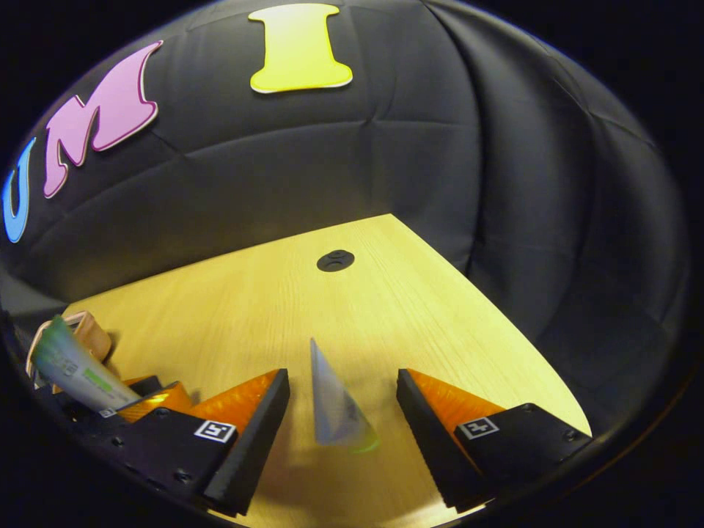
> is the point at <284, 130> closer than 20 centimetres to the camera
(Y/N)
N.
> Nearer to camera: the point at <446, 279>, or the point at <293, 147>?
The point at <446, 279>.
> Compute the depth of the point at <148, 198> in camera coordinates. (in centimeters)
Approximately 28.3 centimetres.
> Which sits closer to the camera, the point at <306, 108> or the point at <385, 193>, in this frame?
The point at <306, 108>.
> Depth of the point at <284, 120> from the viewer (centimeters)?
Approximately 29.3 centimetres.
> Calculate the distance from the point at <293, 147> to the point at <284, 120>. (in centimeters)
Approximately 5.6 centimetres.
